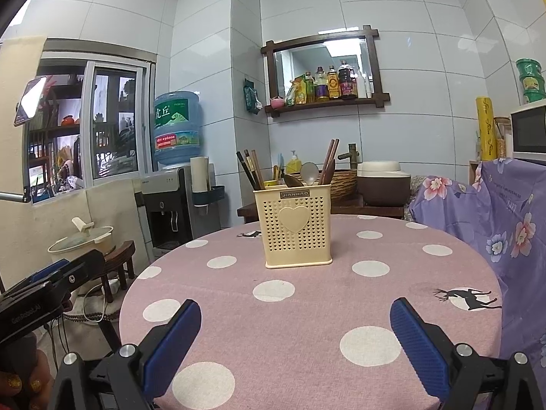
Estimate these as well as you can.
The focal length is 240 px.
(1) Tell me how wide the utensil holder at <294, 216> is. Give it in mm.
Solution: approx. 129 millimetres
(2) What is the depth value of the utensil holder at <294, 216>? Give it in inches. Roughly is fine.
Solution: approx. 17 inches
